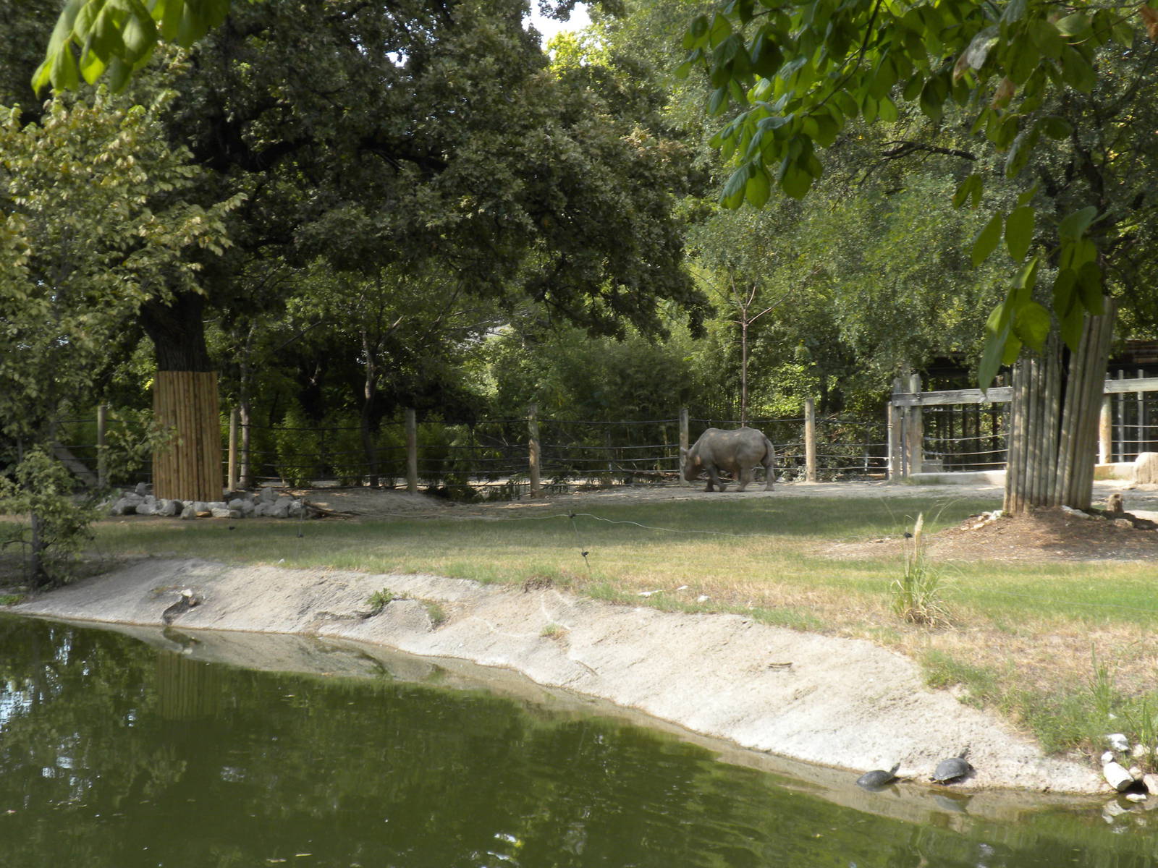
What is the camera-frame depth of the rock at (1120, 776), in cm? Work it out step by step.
Opposite edges: (1104, 763), (1129, 788)
Actual size parallel to the image plane: about 21.7 cm
Apparent size = sqrt((1129 - 1104)^2 + (788 - 763)^2) = 35 px
Focal length: about 2010 px
Depth = focal length * actual size / apparent size = 2010 * 21.7 / 35 = 1246.2 cm
